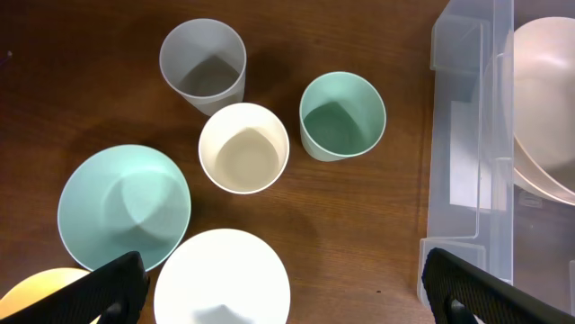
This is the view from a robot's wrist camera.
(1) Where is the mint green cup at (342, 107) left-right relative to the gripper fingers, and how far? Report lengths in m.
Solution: It's 0.059 m to the right.
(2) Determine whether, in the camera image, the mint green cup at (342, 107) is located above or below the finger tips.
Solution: The mint green cup at (342, 107) appears above the finger tips in the camera image.
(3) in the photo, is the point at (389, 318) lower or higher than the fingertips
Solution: In the photo, the point at (389, 318) appears lower than the fingertips.
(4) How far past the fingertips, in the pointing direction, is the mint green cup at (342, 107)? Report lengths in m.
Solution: Roughly 0.239 m ahead of the tips.
